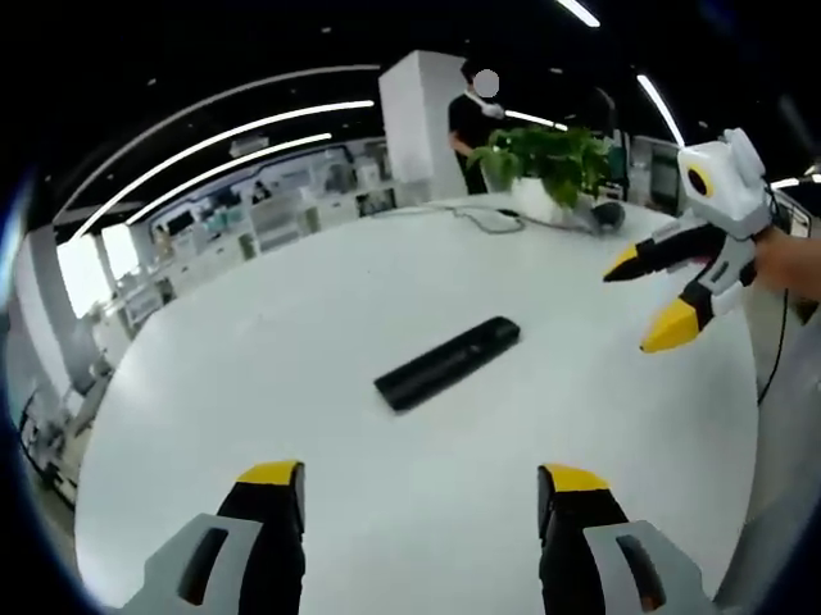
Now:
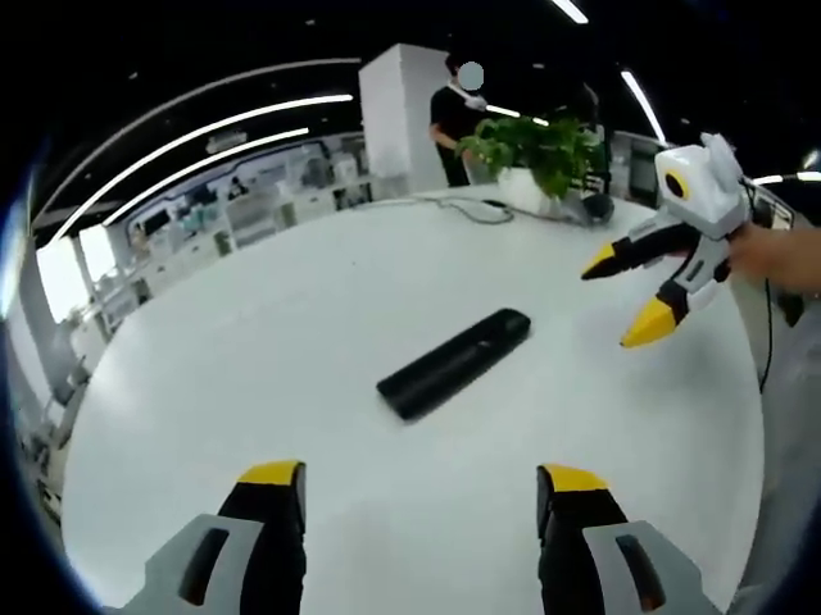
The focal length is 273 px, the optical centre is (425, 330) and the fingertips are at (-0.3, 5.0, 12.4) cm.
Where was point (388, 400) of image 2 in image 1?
[385, 396]
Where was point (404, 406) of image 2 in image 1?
[401, 402]
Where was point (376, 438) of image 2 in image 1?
[373, 435]
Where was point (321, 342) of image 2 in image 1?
[331, 344]
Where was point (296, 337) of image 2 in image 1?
[310, 339]
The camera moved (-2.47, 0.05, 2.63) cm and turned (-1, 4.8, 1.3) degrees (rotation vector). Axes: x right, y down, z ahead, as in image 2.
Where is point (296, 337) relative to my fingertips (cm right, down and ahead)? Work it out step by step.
Match in image 1: (310, 339)
Lens distortion: too large to triangulate
Estimated depth ≈ 27.2 cm
Right of the camera ≈ -13.9 cm
Down from the camera ≈ 0.8 cm
Offset = (right, down, depth) - fingertips = (-13.9, 0.8, 27.2) - (-0.3, 5.0, 12.4) = (-13.6, -4.2, 14.8) cm
If I closed now, would that point be between the fingertips? no
